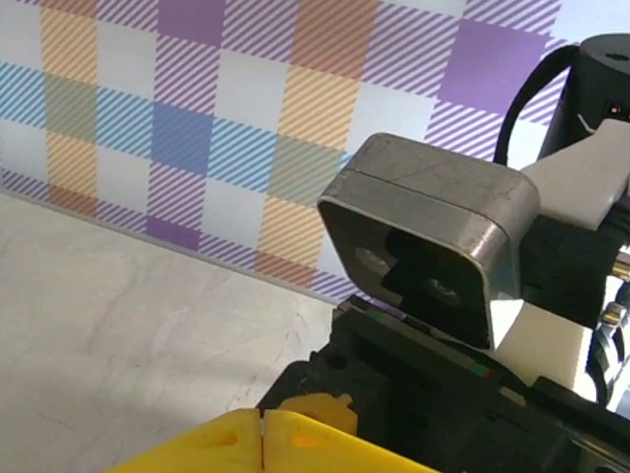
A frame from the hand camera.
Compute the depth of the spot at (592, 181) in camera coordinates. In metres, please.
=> about 0.113 metres
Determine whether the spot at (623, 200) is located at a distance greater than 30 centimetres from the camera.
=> no
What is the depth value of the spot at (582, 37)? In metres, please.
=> about 0.580 metres
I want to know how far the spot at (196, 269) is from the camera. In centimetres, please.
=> about 69.6 centimetres
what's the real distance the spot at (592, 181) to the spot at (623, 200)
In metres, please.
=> about 0.008 metres
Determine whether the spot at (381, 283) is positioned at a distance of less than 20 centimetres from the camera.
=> yes
